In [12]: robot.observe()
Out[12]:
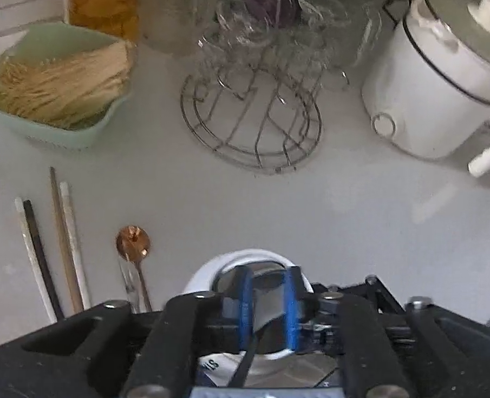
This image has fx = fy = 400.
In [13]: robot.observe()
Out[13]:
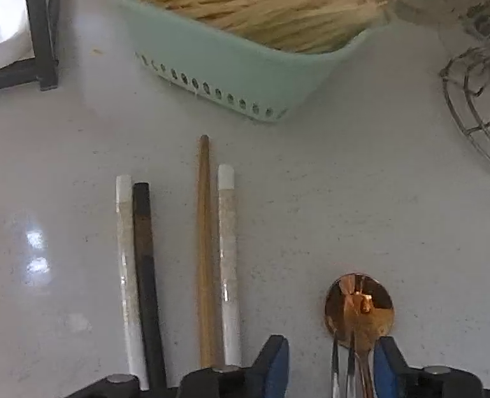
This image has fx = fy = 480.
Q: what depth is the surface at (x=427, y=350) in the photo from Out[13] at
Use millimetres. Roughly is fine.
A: The depth is 184 mm.
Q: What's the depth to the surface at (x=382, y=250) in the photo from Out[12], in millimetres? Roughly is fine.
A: It's about 421 mm away.
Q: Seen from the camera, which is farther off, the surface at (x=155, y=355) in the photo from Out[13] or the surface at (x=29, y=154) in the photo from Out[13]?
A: the surface at (x=29, y=154) in the photo from Out[13]
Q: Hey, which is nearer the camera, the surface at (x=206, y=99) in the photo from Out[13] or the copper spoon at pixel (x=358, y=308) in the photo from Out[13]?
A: Should be the copper spoon at pixel (x=358, y=308) in the photo from Out[13].
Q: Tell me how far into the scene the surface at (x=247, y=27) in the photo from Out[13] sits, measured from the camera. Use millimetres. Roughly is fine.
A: The surface at (x=247, y=27) in the photo from Out[13] sits about 222 mm away.
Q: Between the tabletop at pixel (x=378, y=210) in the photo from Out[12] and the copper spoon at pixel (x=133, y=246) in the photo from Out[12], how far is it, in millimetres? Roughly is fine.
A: That's roughly 271 mm.
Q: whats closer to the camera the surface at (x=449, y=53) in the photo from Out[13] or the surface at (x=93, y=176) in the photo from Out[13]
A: The surface at (x=93, y=176) in the photo from Out[13], by the look of it.
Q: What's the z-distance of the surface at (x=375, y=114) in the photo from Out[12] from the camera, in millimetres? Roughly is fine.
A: Close to 475 mm.
